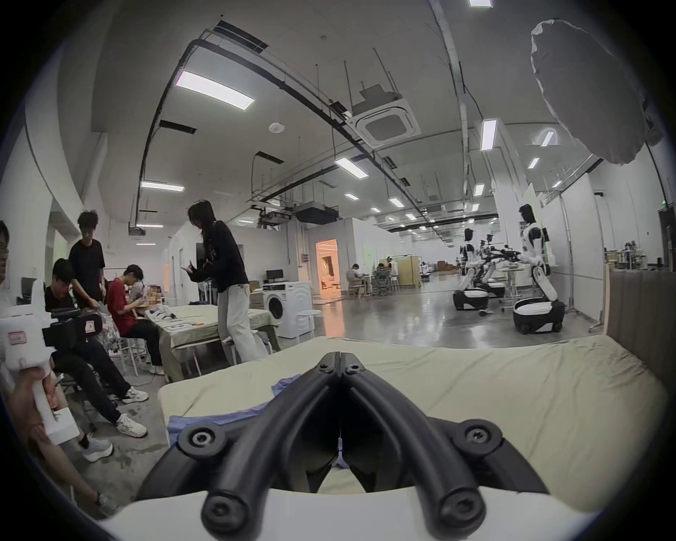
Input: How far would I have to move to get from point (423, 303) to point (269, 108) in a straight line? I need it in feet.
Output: roughly 21.7 feet
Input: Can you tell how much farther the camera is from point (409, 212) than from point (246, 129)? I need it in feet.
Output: roughly 12.1 feet
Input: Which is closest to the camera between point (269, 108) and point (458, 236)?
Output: point (269, 108)
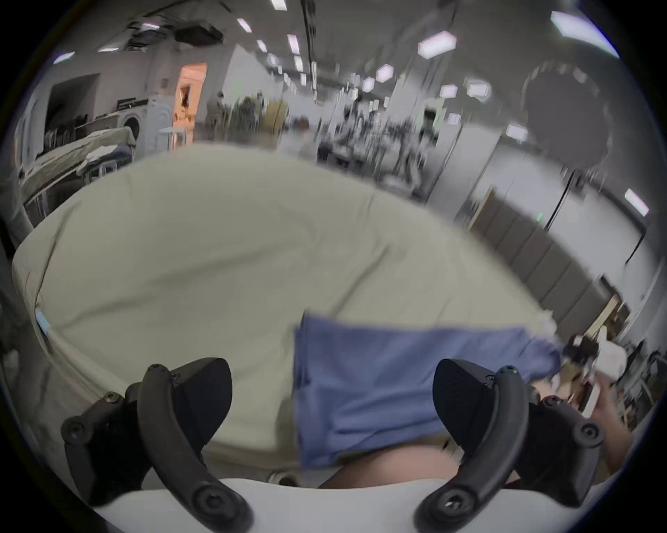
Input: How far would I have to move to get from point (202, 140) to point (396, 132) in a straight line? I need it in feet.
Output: roughly 13.5 feet
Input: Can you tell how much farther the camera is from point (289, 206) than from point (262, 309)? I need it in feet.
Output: roughly 0.8 feet
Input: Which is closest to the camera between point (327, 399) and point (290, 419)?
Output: point (290, 419)
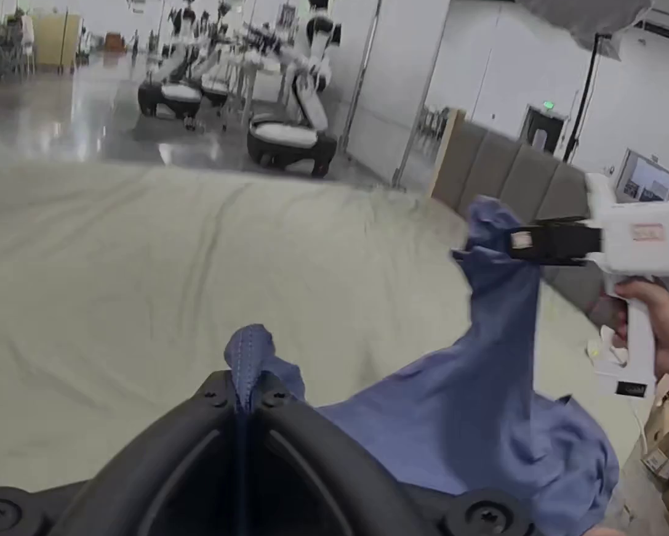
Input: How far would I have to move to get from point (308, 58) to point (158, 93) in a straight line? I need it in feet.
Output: roughly 6.3 feet
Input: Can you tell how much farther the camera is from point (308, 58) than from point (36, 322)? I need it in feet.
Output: roughly 6.4 feet
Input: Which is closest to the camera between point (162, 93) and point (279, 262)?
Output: point (279, 262)
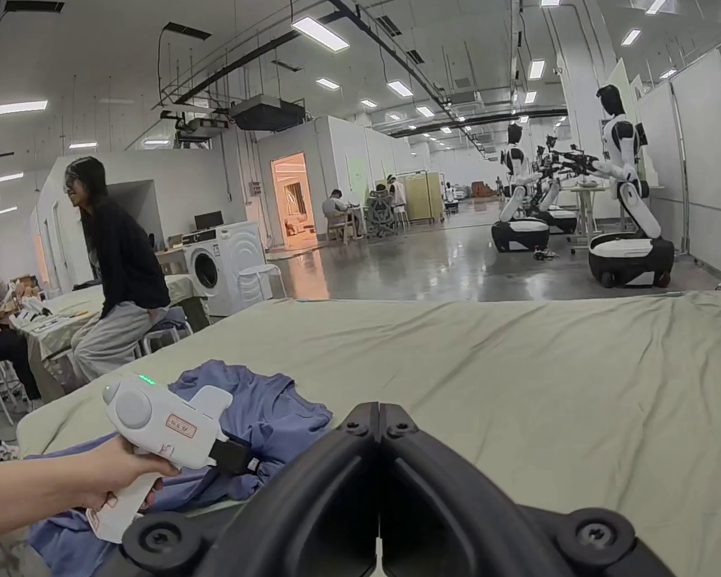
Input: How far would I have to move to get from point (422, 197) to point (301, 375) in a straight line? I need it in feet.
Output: roughly 23.8 feet
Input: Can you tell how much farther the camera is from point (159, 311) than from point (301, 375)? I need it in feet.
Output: roughly 2.0 feet
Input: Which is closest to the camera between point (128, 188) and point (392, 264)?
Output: point (392, 264)
